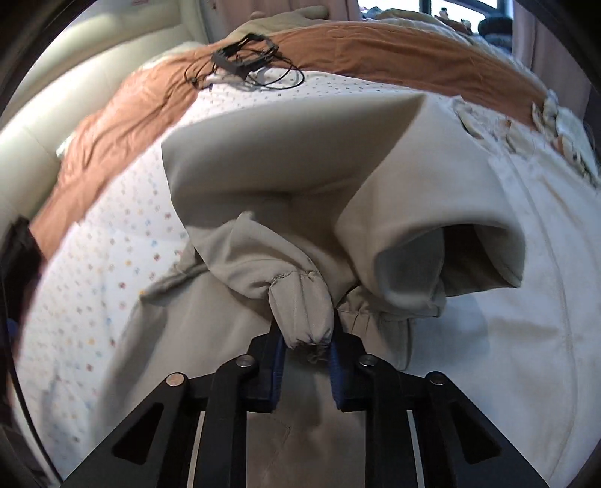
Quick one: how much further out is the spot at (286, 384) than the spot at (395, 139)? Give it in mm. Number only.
30
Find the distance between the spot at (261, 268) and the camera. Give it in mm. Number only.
111
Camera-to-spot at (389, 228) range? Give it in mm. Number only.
71
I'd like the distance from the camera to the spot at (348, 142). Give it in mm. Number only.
83
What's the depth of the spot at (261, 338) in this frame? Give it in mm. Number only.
93
